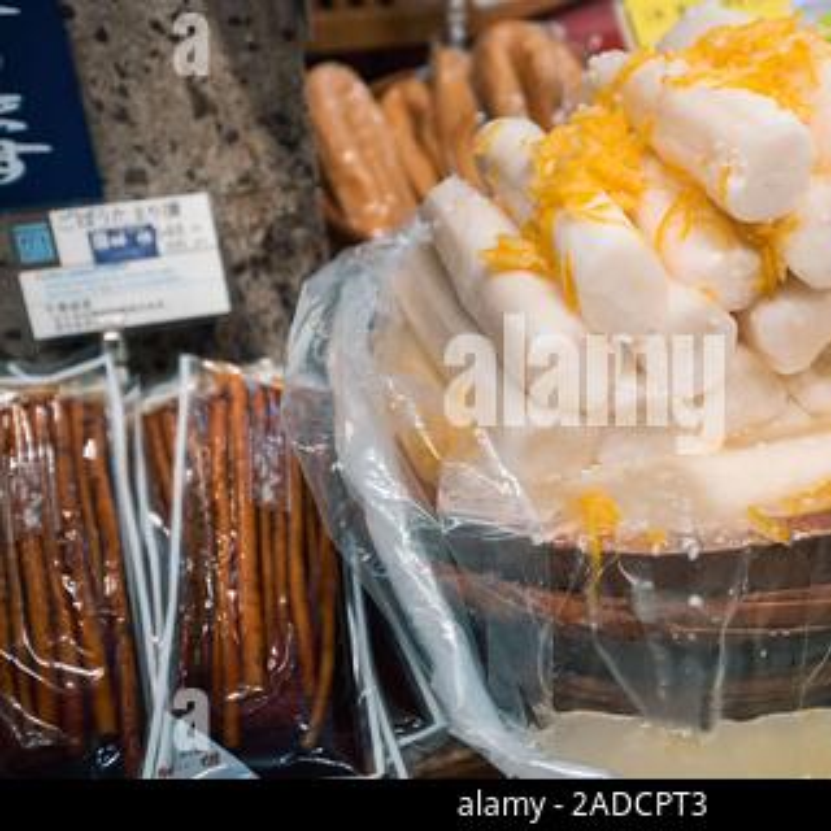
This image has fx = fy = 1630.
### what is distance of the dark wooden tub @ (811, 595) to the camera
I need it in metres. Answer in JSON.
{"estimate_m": 0.946}

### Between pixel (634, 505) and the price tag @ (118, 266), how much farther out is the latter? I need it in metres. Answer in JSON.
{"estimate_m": 0.172}

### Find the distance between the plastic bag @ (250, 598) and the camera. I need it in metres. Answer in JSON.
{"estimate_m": 1.013}

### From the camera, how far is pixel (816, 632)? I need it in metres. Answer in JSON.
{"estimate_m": 0.956}

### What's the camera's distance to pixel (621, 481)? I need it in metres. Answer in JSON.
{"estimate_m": 0.978}

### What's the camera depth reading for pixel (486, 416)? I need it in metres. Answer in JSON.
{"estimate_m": 0.985}

